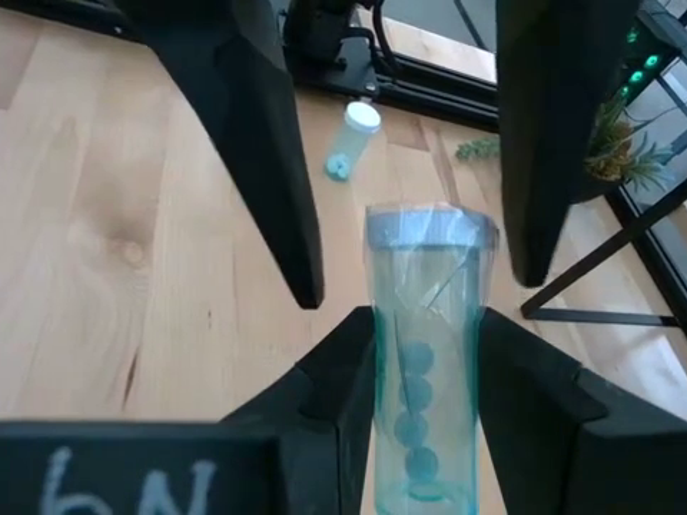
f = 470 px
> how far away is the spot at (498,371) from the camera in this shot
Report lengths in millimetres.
83 mm
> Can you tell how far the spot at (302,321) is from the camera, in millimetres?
296 mm
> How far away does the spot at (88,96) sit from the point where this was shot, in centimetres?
34.2 cm
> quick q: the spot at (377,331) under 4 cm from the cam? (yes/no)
No
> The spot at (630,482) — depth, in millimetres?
47 mm
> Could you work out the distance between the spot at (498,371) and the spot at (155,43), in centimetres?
8.1 cm
